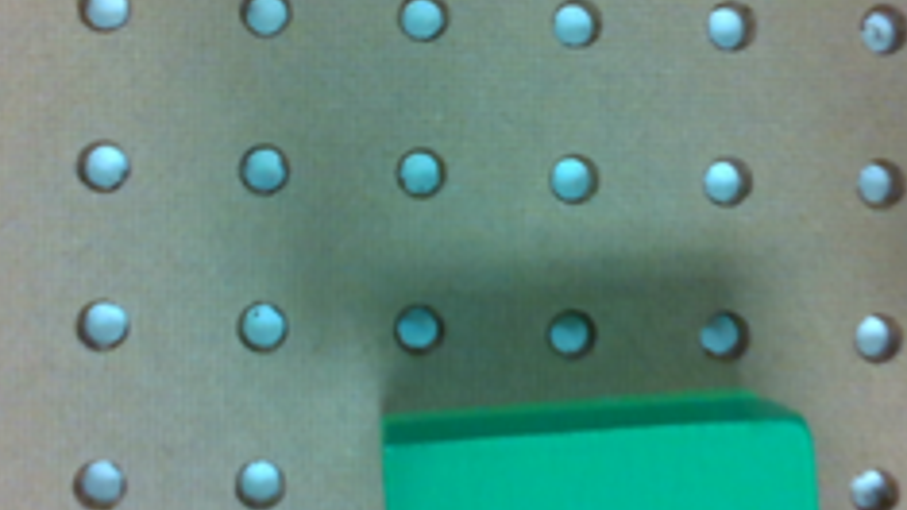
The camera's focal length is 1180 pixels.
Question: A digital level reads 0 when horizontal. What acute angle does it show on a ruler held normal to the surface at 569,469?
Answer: 89°

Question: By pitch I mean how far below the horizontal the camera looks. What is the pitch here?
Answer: 86°

